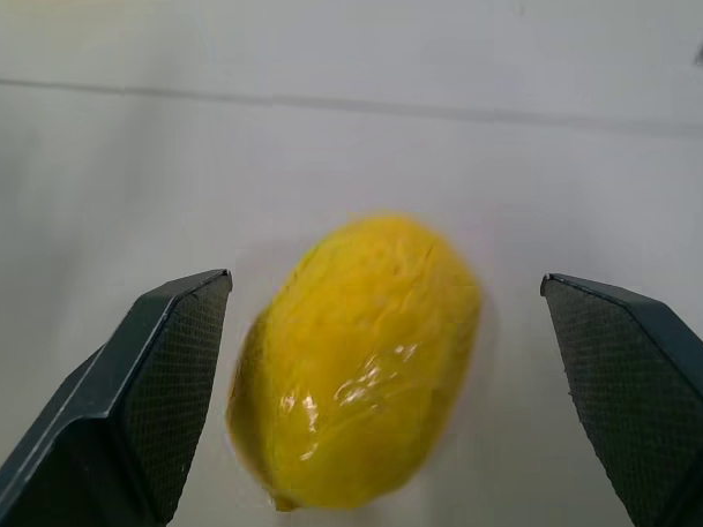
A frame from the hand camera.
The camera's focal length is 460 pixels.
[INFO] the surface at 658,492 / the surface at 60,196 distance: 180 millimetres
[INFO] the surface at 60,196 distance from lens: 156 millimetres
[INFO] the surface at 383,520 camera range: 89 millimetres
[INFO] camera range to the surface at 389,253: 94 millimetres
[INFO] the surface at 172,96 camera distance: 193 millimetres
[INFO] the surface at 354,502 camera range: 80 millimetres
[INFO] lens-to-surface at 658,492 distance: 64 millimetres
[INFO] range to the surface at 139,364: 62 millimetres
